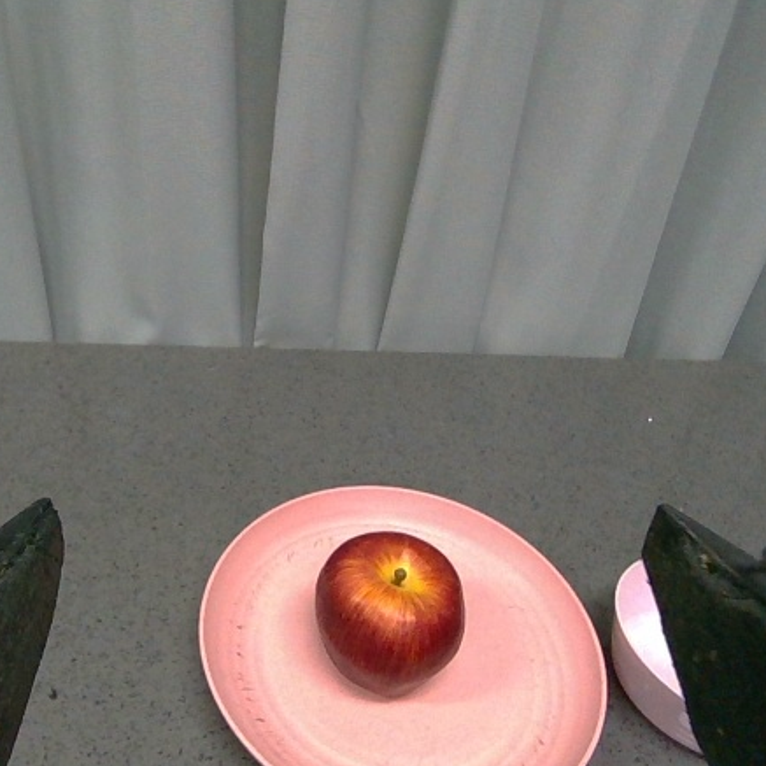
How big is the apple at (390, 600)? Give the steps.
Real size ≈ 8.5 cm
Edge pixels: (390, 531), (390, 696)
Apparent size = 696 - 531 = 165 px
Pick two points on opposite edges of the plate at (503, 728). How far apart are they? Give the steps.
Real size ≈ 22.5 cm
Edge pixels: (200, 647), (598, 647)
Apparent size = 598 - 200 = 398 px
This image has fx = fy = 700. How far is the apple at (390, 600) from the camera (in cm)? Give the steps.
Depth = focal length × real size / apparent size = 700 × 8.5 / 165 = 36.1 cm
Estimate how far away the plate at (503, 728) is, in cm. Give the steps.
Depth = focal length × real size / apparent size = 700 × 22.5 / 398 = 39.6 cm
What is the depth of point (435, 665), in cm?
35.7
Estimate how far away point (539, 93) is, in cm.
58.9
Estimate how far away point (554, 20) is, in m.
0.559
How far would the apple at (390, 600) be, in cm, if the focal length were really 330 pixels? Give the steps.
Depth = focal length × real size / apparent size = 330 × 8.5 / 165 = 17.0 cm
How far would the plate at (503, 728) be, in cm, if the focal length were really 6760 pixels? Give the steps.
Depth = focal length × real size / apparent size = 6760 × 22.5 / 398 = 382.2 cm
